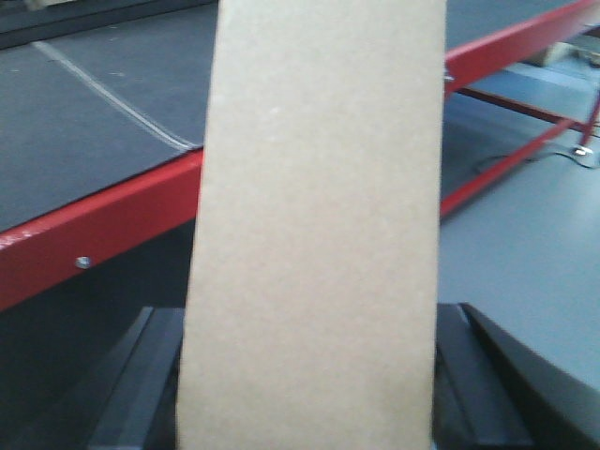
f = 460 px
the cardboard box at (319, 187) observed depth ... 0.092 m
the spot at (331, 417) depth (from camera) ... 0.084 m
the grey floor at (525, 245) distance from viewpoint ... 1.668 m
